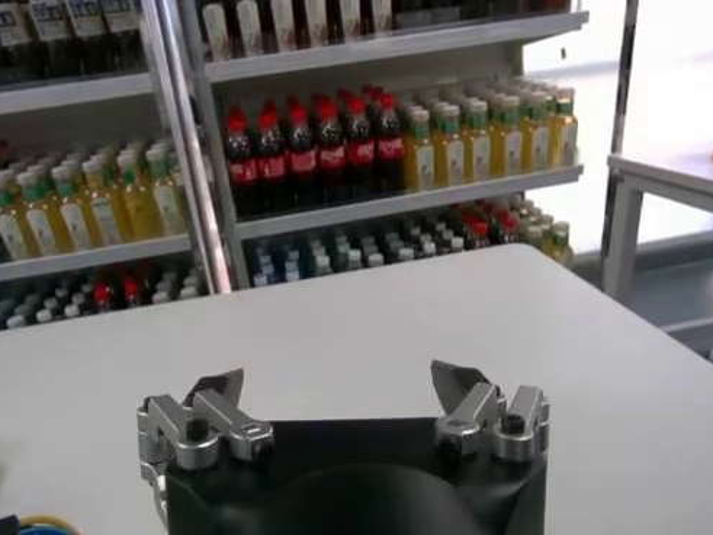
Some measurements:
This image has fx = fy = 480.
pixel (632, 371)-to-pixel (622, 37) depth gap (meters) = 0.648
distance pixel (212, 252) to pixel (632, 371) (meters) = 0.811
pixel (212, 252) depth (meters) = 1.013
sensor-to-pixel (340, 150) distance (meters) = 1.132
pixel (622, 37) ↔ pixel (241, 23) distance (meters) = 0.822
